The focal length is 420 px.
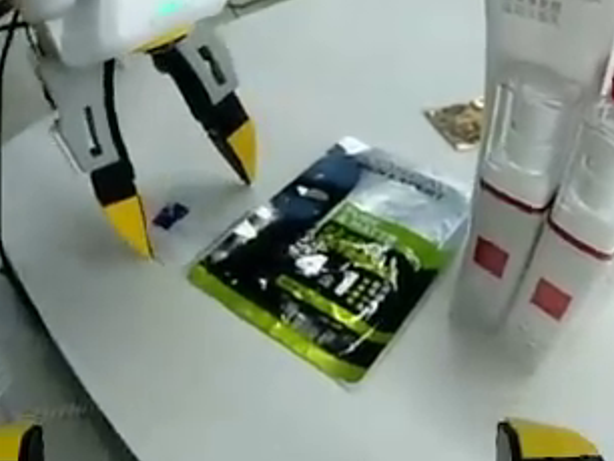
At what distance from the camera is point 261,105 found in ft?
1.242

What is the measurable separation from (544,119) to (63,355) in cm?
25.5

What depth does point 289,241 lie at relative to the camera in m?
0.245

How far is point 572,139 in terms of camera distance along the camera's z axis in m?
0.115

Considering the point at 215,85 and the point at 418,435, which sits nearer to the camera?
the point at 418,435

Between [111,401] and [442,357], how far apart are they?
0.161m

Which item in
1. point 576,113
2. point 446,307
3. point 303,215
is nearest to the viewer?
point 576,113

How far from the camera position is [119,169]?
208mm

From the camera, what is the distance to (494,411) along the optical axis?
16.1 cm

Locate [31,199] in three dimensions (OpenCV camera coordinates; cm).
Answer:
(-24.3, -2.9, 31.9)

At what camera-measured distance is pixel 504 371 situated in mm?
174

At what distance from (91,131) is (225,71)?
0.276ft

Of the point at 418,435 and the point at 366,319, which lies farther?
the point at 366,319

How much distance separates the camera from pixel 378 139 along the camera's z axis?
31.8 centimetres

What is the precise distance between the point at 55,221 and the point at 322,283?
0.218 meters

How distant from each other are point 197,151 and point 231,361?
0.196 metres

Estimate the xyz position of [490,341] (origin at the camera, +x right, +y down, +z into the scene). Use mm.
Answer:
(89, 52, 185)

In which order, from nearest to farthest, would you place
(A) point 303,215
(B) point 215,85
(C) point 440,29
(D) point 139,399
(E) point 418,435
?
(E) point 418,435 < (D) point 139,399 < (B) point 215,85 < (A) point 303,215 < (C) point 440,29

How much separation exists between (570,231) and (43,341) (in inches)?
10.84

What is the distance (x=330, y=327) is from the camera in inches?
7.92

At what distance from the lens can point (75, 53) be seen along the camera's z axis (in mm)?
136

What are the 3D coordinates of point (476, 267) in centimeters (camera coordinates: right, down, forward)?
(7.2, 1.5, 16.9)
